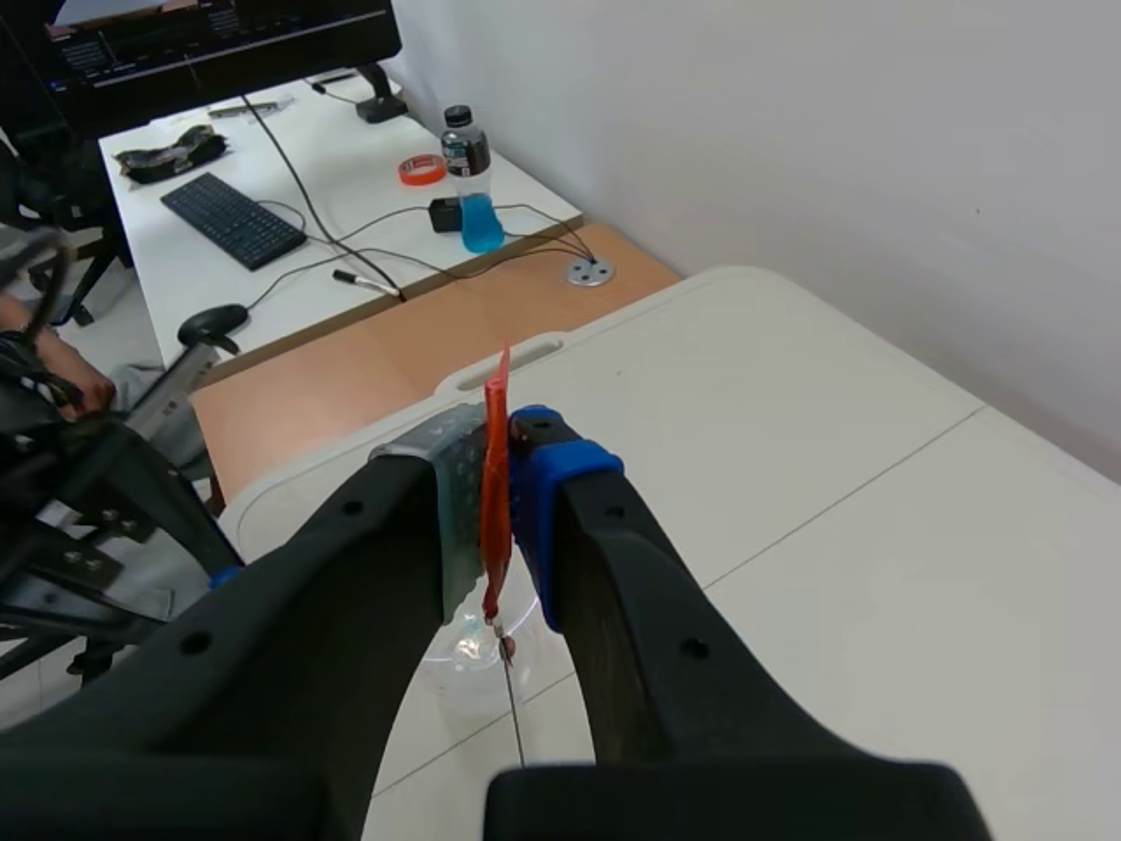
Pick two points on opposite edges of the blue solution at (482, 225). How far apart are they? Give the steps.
True size ≈ 9.5 cm
Edges: (481, 193), (484, 252)
Apparent size = sqrt((484 - 481)^2 + (252 - 193)^2) = 59 px
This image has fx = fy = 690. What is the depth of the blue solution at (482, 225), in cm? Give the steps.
Depth = focal length * true size / apparent size = 690 * 9.5 / 59 = 111.1 cm
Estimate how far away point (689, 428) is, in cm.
53.2
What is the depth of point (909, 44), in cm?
56.8
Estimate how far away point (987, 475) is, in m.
0.473
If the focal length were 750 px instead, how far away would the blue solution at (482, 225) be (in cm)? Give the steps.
Depth = focal length * true size / apparent size = 750 * 9.5 / 59 = 120.8 cm
